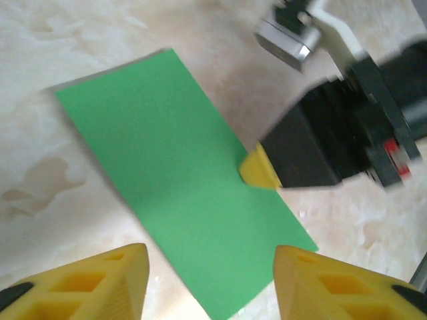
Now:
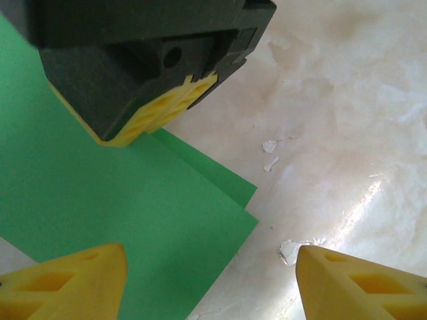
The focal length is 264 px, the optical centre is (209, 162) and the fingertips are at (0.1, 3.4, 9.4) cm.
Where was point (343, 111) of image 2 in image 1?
[335, 208]
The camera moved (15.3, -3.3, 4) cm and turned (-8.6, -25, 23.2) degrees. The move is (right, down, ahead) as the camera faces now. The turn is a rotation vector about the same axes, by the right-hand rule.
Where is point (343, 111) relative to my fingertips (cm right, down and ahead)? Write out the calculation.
In image 1: (335, 208)
Lens distortion: small
With the camera's turn undone = (335, 208) rotated by (8.6, 25, -23.2) degrees = (530, 73)
Shift in x = 530 - 343 = 187 px
Pixels from centre = 530 - 209 = 321 px
Depth = (focal length * move right - pixels from centre * move ahead) / shift = (264 * 15.3 - 321 * 4) / 187 = (4039.2 - 1284) / 187 = 2755.2 / 187 = 14.7 cm
Right of the camera: about 7.6 cm
Down from the camera: about -2.9 cm
Offset = (right, down, depth) - fingertips = (7.6, -2.9, 14.7) - (0.1, 3.4, 9.4) = (7.5, -6.3, 5.3) cm
Between the fingers? no
